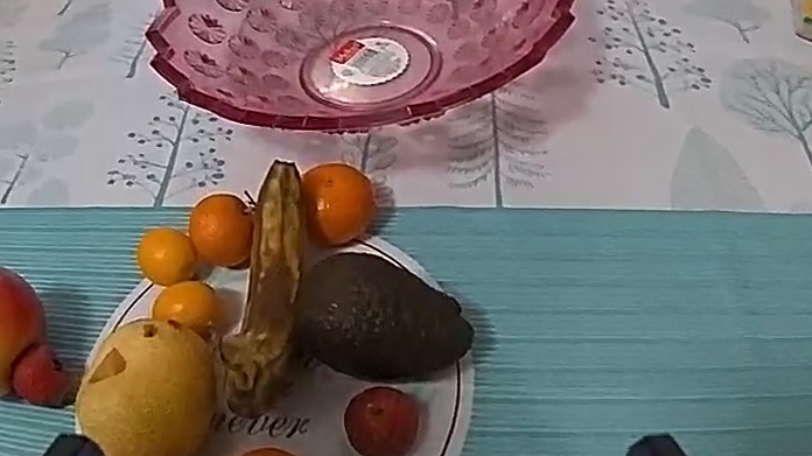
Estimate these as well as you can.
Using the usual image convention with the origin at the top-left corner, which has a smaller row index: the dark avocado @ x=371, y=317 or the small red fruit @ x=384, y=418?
the dark avocado
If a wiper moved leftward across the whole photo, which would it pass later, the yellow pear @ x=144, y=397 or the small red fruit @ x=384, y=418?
the yellow pear
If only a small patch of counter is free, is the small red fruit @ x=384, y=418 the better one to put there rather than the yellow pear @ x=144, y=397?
yes
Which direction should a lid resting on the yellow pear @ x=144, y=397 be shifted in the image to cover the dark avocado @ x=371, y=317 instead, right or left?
right
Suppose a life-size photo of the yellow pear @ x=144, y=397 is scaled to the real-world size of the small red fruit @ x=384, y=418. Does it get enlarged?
no
